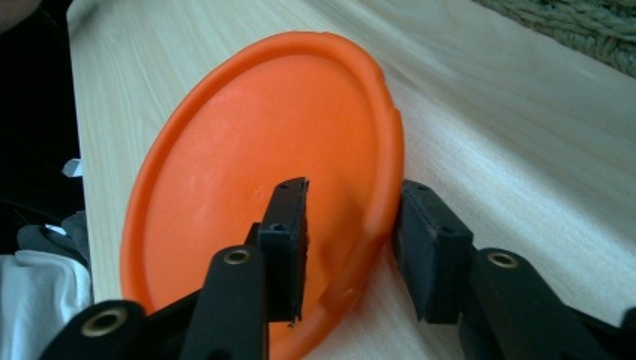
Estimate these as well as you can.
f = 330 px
Checking the spot at pixel (551, 113) against the spot at pixel (44, 234), the farther from the camera turns out to be the spot at pixel (44, 234).
Weighing the spot at pixel (624, 131) against the spot at pixel (254, 188) for camera distance, the nearer is the spot at pixel (624, 131).
In camera coordinates, the spot at pixel (492, 74) has a depth of 124 millimetres.
Between the spot at pixel (566, 249) and the spot at pixel (290, 156), the greater distance from the camera belongs to the spot at pixel (290, 156).
The Euclidean distance from the spot at pixel (624, 131) to the spot at pixel (44, 234) measures 543 millimetres.
